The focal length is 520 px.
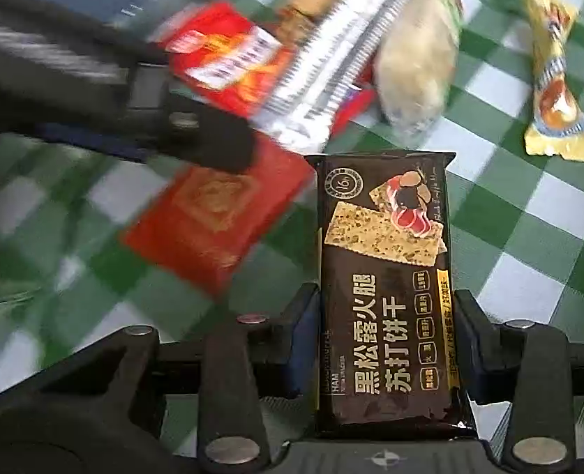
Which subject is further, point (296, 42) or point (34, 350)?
point (296, 42)

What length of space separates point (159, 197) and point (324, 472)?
19.9 centimetres

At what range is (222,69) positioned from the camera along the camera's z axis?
0.958 feet

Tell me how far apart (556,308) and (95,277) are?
21.0cm

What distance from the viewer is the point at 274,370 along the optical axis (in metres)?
0.091

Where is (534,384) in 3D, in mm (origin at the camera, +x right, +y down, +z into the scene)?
(36, 24, 72)

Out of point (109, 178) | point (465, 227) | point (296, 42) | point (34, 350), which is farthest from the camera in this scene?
point (296, 42)

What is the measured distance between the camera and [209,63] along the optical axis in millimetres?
294

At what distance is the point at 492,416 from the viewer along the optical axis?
170mm

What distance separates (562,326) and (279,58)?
0.209 meters

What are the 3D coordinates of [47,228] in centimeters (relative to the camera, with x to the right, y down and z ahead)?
(-11.7, -0.1, 22.9)

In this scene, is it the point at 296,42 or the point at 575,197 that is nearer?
the point at 575,197

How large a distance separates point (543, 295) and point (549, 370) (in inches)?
6.15

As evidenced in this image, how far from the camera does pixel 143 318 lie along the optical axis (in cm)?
22.2

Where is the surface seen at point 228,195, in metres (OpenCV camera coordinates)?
(-0.029, -0.018, 0.234)

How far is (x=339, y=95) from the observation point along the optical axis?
0.255 meters

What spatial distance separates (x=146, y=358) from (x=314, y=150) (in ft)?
0.596

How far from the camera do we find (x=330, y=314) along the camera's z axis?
132 mm

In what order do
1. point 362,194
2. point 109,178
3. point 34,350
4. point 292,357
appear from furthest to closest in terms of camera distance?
point 109,178
point 34,350
point 362,194
point 292,357

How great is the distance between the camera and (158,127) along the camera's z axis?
0.358ft

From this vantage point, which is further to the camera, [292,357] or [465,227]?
[465,227]

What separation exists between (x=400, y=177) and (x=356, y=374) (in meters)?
0.060

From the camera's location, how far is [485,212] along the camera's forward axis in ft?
0.788
